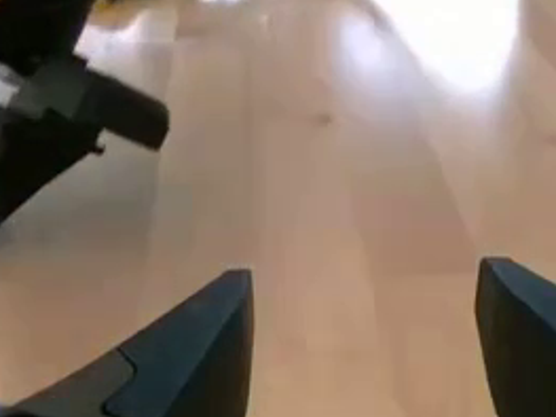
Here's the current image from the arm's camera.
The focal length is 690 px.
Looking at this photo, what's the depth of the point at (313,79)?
41.8 centimetres.
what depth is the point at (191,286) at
29.0 centimetres.
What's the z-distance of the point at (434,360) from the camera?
25.2 centimetres.
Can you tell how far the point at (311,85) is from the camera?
41.1 centimetres.
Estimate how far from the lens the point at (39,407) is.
6.0 centimetres.
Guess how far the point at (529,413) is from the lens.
8.7 centimetres.
